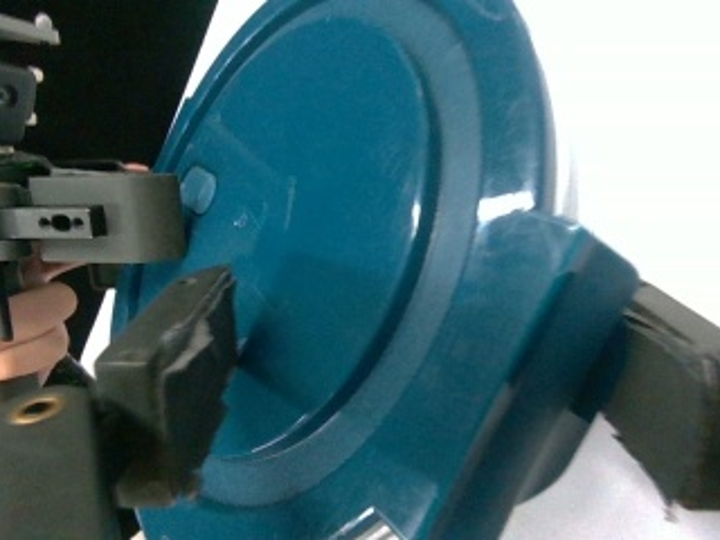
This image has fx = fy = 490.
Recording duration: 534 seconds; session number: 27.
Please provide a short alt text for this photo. A glossy teal lid-like object is seen up close between dark gripper jaws.
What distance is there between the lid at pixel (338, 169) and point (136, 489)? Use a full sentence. The real-world distance between the lid at pixel (338, 169) and point (136, 489) is approximately 58 millimeters.
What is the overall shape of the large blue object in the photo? Round, like a disc
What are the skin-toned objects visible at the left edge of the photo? Human fingers
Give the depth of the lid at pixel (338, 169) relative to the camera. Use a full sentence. The lid at pixel (338, 169) sits 88 millimeters from the camera.
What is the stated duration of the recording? The stated duration of the recording is 534 seconds.
